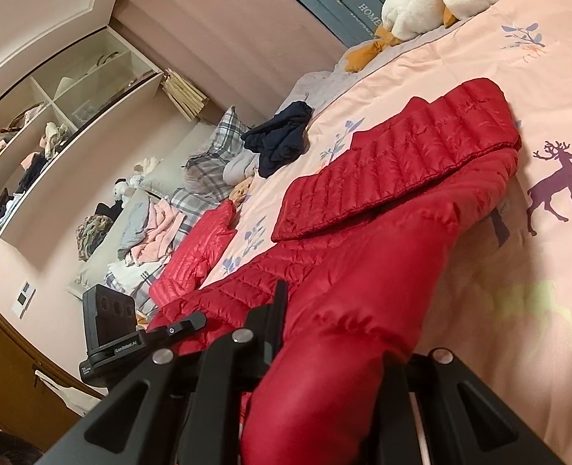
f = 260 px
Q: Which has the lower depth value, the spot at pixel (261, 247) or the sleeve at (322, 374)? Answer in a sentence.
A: Between the sleeve at (322, 374) and the spot at pixel (261, 247), the nearer to the camera turns out to be the sleeve at (322, 374).
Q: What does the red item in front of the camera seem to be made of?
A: Quilted, slightly shiny fabric
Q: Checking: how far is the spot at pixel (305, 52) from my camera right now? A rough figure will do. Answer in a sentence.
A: The photo places the spot at pixel (305, 52) at a depth of 1270 mm.
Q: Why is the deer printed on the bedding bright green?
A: It's not green; it's dark purple.
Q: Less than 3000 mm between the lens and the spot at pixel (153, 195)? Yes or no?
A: Yes
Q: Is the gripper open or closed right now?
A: Closed on the red fabric
